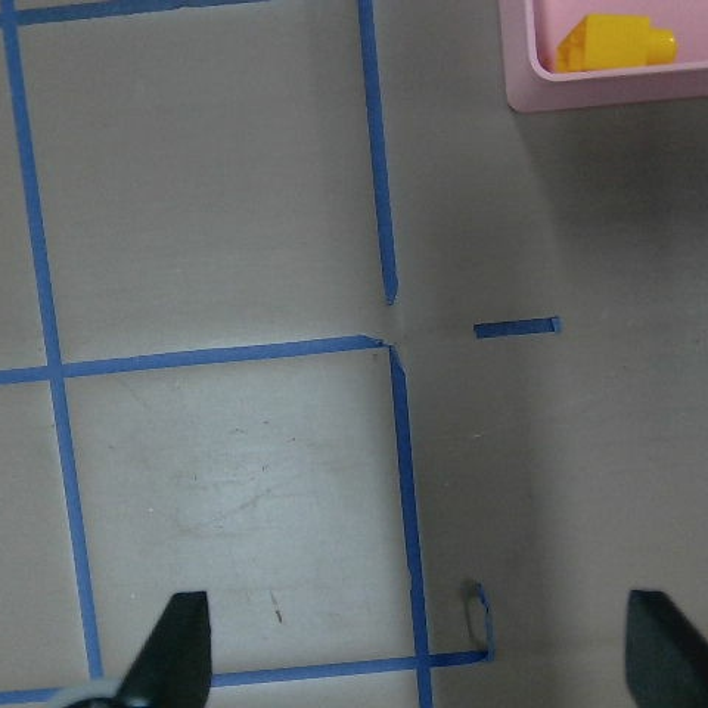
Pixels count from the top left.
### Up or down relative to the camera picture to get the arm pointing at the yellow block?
Up.

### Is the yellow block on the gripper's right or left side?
Right.

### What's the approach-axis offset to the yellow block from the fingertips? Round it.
26 centimetres.

